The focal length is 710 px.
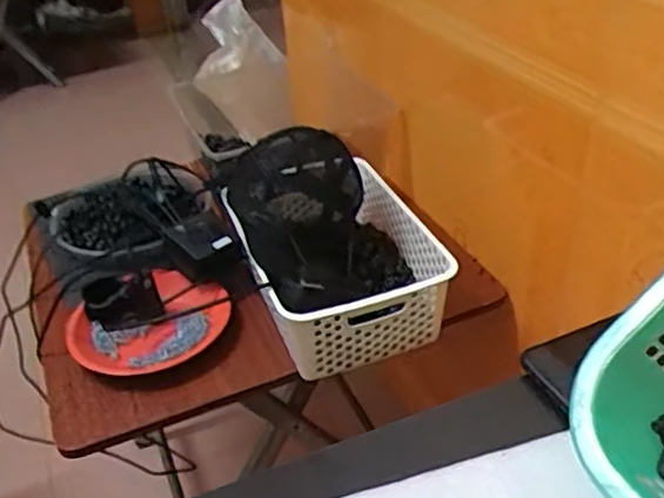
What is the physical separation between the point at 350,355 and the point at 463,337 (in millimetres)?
205

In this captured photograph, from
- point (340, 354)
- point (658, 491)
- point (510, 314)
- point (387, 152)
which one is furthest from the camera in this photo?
point (387, 152)

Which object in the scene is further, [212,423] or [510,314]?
[212,423]

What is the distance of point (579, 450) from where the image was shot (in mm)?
389

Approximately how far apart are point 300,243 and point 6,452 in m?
0.94

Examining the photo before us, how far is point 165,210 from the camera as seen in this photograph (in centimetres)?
105.4

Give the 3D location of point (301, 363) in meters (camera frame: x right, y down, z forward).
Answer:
(-0.035, 0.130, 0.808)

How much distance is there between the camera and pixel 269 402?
1009mm

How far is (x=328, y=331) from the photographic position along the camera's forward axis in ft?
2.58

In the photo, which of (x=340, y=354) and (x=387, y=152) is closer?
(x=340, y=354)

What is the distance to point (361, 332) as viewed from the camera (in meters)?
0.81

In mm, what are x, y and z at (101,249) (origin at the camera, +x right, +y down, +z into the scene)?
(-343, 1, 1061)

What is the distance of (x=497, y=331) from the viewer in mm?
958

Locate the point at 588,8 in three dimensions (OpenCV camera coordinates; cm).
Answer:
(25.2, -23.7, 70.1)

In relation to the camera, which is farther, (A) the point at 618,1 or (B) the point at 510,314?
(B) the point at 510,314

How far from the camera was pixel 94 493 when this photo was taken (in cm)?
142.3

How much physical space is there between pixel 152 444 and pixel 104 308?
587 millimetres

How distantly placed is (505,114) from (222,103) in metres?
0.68

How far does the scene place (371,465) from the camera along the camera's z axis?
1.469 ft

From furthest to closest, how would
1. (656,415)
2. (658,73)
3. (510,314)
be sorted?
1. (510,314)
2. (658,73)
3. (656,415)

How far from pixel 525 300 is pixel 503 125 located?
28.4cm

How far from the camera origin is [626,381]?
0.41 meters

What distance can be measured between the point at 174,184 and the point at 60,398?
0.45 metres
